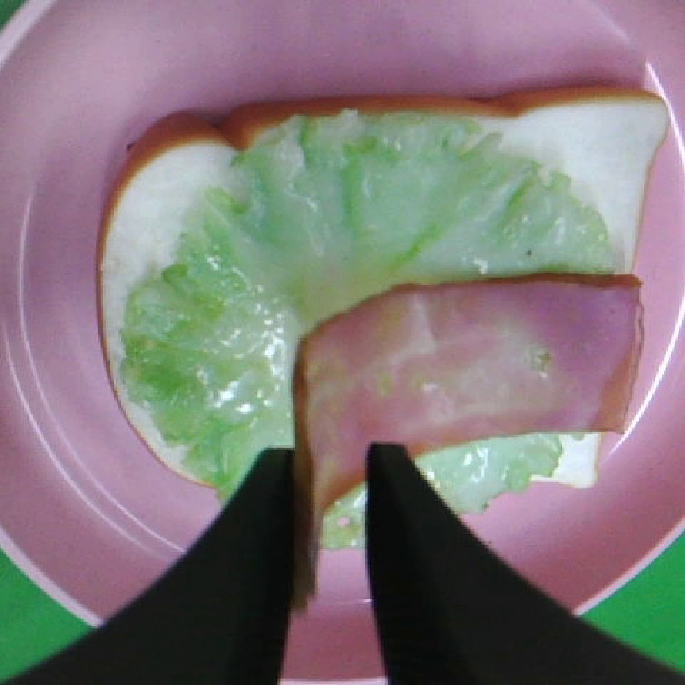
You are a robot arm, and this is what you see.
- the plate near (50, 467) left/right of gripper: Left.
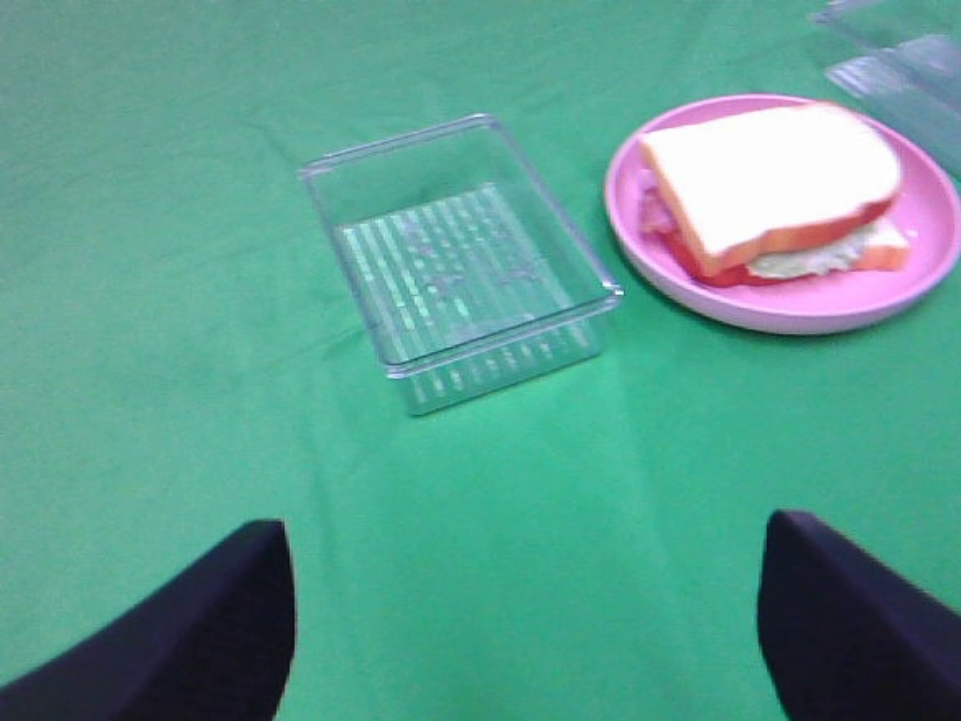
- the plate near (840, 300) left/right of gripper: Right.
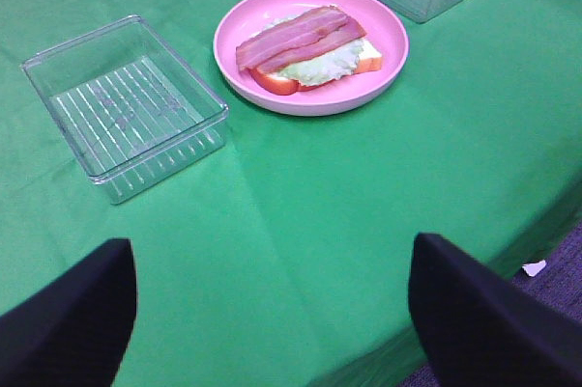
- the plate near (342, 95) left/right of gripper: Right.
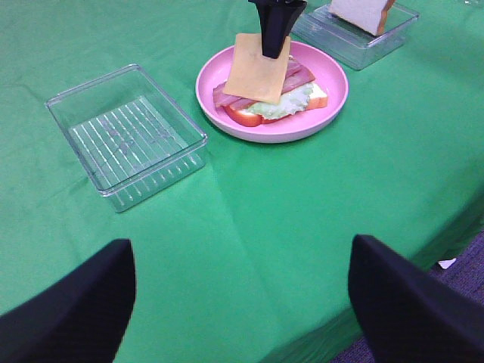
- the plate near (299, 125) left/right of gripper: Right.
